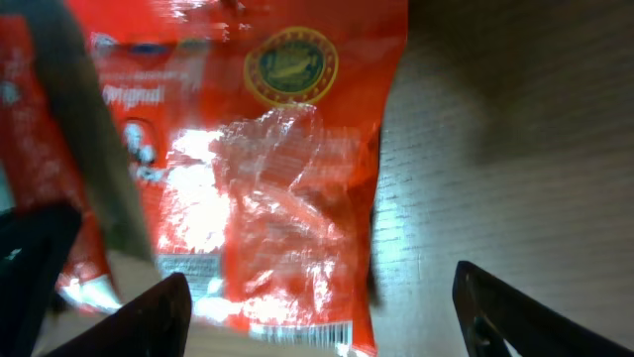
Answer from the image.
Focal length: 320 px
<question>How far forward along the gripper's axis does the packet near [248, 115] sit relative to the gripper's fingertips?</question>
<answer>Along the gripper's pointing direction, the packet near [248, 115] lies ahead of the fingertips by 0.041 meters.</answer>
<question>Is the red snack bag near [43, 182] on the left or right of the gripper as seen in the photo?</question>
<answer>To reach the red snack bag near [43, 182], the hand has to go left.</answer>
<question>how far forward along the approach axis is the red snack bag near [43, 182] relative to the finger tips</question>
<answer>Counting only the direction the gripper points, the red snack bag near [43, 182] is ahead of the jaw tips by 0.061 meters.</answer>
